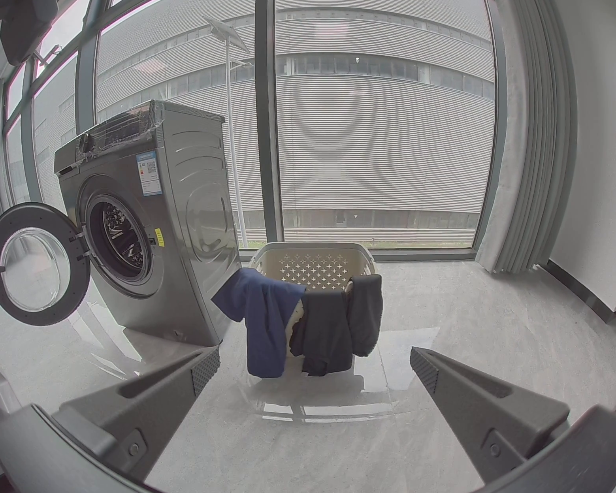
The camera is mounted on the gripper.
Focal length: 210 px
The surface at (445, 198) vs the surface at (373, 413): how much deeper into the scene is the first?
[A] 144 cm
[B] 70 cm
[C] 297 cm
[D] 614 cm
[B]
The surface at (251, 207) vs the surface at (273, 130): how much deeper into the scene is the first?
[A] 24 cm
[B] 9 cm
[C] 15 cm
[A]
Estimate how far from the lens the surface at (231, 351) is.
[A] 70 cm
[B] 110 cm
[A]
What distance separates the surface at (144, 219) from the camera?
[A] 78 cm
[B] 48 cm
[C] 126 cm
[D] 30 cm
[B]
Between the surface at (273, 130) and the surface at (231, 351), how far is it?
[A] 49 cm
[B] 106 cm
[B]
